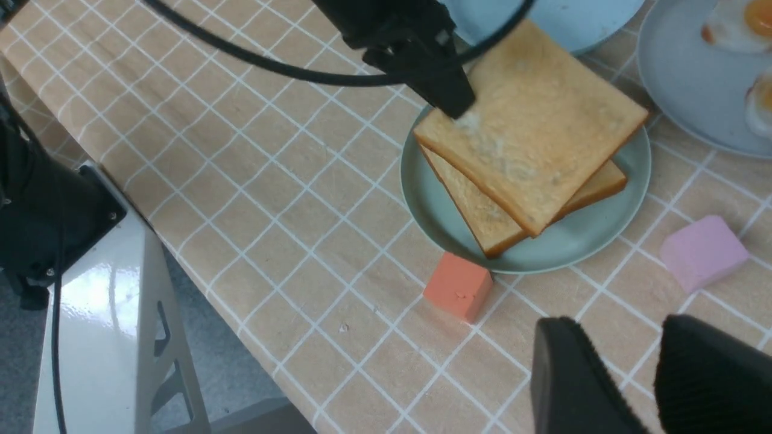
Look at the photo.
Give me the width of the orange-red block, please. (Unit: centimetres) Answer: 4.4 centimetres
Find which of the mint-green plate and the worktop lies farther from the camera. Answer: The worktop
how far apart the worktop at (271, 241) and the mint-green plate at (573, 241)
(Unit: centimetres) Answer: 24.3 centimetres
